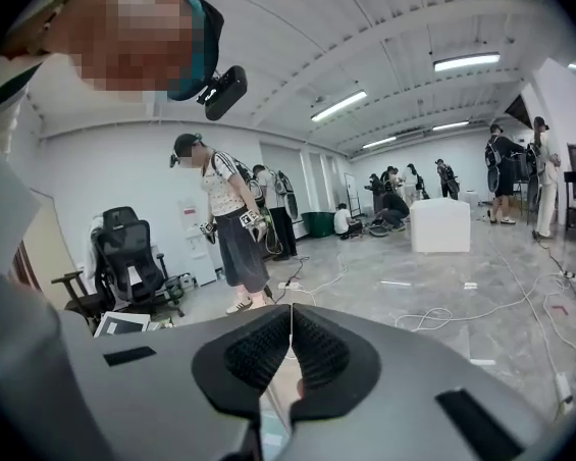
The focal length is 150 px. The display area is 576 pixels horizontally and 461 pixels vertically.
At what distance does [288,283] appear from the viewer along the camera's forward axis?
1.639 meters

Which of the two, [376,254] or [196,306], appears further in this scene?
[376,254]

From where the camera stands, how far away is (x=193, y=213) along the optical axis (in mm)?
2239

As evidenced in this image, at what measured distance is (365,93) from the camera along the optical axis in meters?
2.037

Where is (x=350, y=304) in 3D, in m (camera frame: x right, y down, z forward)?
(0.491, 0.590, 1.112)

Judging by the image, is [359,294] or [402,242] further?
[402,242]

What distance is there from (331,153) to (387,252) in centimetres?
436.0

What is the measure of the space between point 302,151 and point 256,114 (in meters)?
1.843

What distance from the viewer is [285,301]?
1299 millimetres

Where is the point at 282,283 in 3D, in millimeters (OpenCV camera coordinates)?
(-56, 581, 1657)

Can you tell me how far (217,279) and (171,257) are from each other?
81.8 centimetres

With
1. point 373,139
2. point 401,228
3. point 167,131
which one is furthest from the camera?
point 373,139

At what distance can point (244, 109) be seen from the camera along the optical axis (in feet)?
8.469

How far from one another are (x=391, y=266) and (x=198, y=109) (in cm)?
394.3

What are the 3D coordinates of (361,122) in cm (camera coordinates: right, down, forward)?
(217.9, -318.4, 373.4)

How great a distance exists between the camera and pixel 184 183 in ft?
7.337

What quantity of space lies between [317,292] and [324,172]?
4.345 meters

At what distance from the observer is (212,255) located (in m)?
2.388

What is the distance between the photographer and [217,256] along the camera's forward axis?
96.10 inches

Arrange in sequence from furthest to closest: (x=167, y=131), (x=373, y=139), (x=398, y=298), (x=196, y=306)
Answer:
(x=373, y=139) → (x=167, y=131) → (x=196, y=306) → (x=398, y=298)

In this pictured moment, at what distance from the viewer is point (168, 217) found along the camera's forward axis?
209.4 centimetres

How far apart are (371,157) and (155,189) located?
6357 millimetres

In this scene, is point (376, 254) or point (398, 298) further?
point (376, 254)
